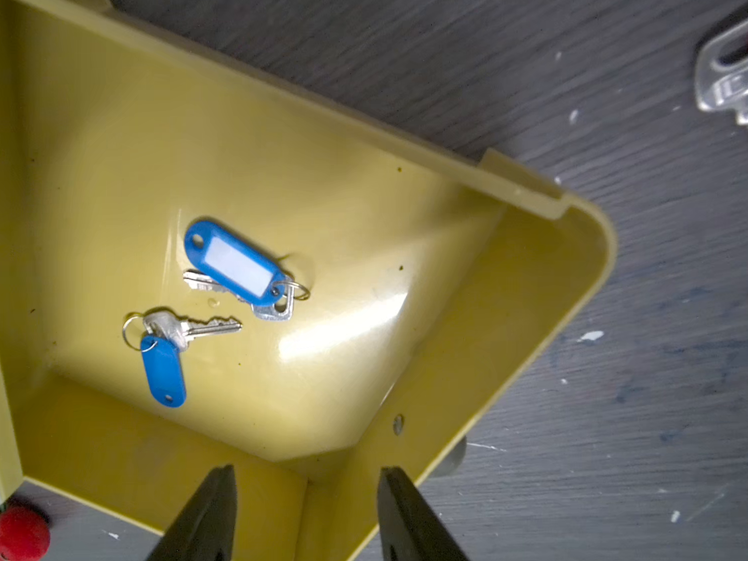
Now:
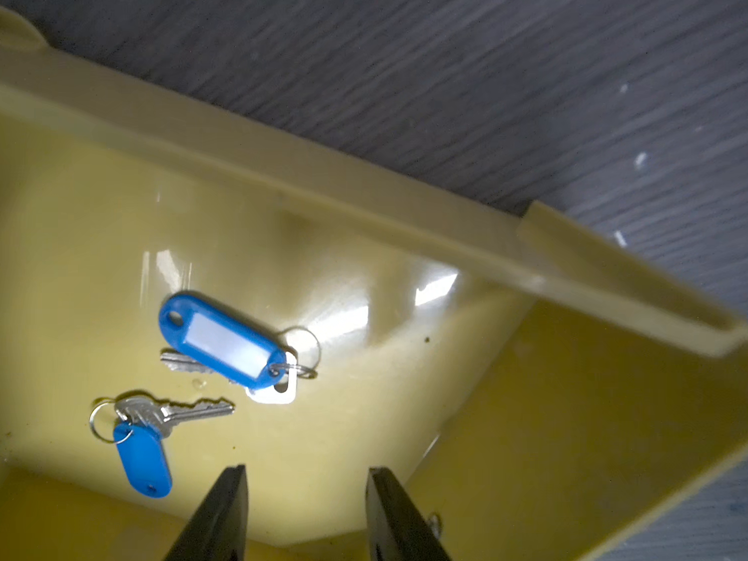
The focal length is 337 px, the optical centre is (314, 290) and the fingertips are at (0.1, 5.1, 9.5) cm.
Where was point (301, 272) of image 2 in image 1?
[298, 197]
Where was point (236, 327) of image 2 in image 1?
[246, 250]
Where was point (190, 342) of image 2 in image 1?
[208, 263]
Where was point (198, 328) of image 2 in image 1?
[215, 250]
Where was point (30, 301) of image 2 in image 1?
[81, 222]
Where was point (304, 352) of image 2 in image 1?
[300, 276]
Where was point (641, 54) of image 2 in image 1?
[571, 28]
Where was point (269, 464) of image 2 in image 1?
[268, 380]
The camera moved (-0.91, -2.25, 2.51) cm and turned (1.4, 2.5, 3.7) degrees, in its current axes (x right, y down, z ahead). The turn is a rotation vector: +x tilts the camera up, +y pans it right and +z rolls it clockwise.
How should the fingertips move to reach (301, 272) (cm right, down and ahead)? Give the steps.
In image 1: (298, 197)
Lens distortion: small, but non-square pixels can throw off triangulation
Estimated depth ≈ 10.9 cm
Right of the camera = (x − centre x) × depth ÷ focal length = (301 − 314) × 10.9 ÷ 337 = -0.4 cm
Down from the camera = (y − centre y) × depth ÷ focal length = (272 − 290) × 10.9 ÷ 337 = -0.6 cm
From the fingertips = (right, down, depth) − fingertips = (-0.4, -0.6, 10.9) − (0.1, 5.1, 9.5) = (-0.5, -5.7, 1.4) cm
Would the fingertips close on that exact spot? no
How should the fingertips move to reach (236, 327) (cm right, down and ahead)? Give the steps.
In image 1: (246, 250)
Lens distortion: small, but non-square pixels can throw off triangulation
Estimated depth ≈ 11.9 cm
Right of the camera = (x − centre x) × depth ÷ focal length = (236 − 314) × 11.9 ÷ 337 = -2.8 cm
Down from the camera = (y − centre y) × depth ÷ focal length = (327 − 290) × 11.9 ÷ 337 = 1.3 cm
From the fingertips = (right, down, depth) − fingertips = (-2.8, 1.3, 11.9) − (0.1, 5.1, 9.5) = (-2.9, -3.8, 2.4) cm
Would the fingertips close on that exact spot? no
